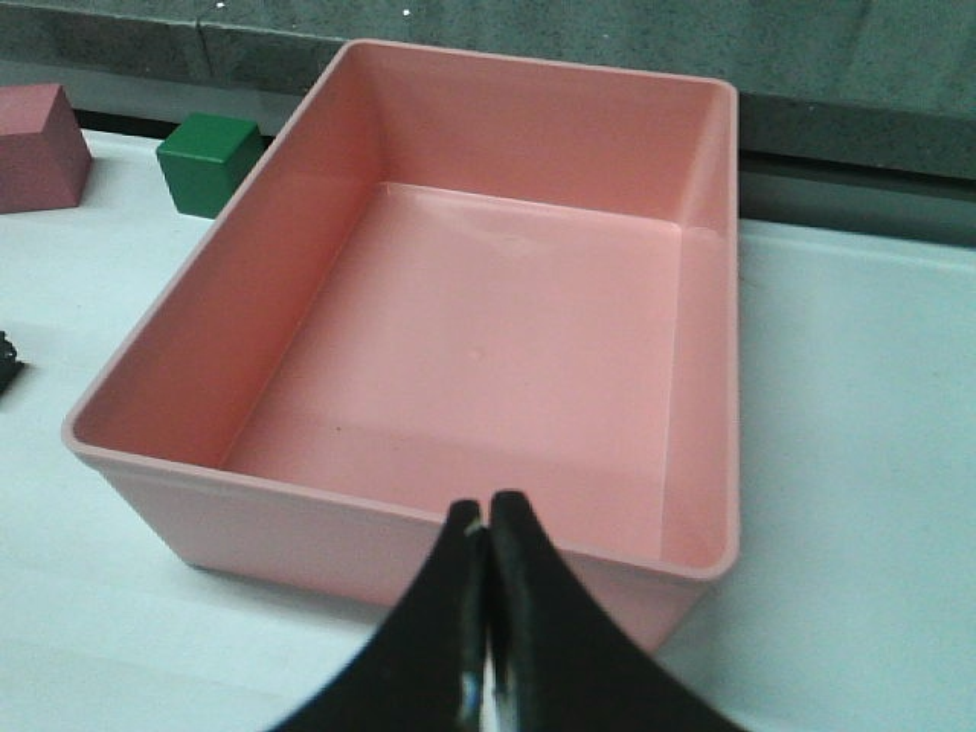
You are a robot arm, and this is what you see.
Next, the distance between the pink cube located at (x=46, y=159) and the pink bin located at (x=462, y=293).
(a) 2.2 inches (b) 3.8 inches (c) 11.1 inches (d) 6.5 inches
c
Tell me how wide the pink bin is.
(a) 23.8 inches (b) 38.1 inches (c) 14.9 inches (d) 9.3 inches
d
